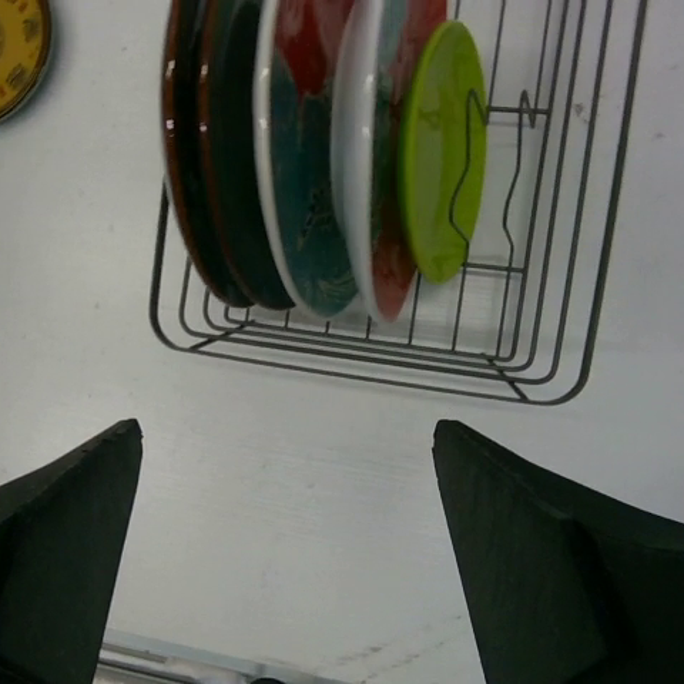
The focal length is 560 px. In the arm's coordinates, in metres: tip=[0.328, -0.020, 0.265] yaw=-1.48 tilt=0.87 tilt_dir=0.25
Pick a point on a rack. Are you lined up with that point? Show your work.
Rack: pixel (401, 374)
Going straight down, the gripper lands at: (361, 381)
Gap right in the picture ≈ 0.030 m
Gap up in the picture ≈ 0.005 m
Picture right, in the arm's axes = (cos(yaw), sin(yaw)) = (cos(-1.48), sin(-1.48)) = (0.091, -0.996)
Picture up, in the arm's axes = (-sin(yaw), cos(yaw)) = (0.996, 0.091)
Move = gap right × picture right + gap up × picture up = 0.030 × (0.091, -0.996) + 0.005 × (0.996, 0.091) = (0.008, -0.029) m
New position = tip + move = (0.328, -0.020) + (0.008, -0.029) = (0.336, -0.049) m
Length of the move = √(0.008² + (-0.029)²) = 0.030 m
Lined up (within 0.02 m)? 0.030 ≥ 0.02, so no
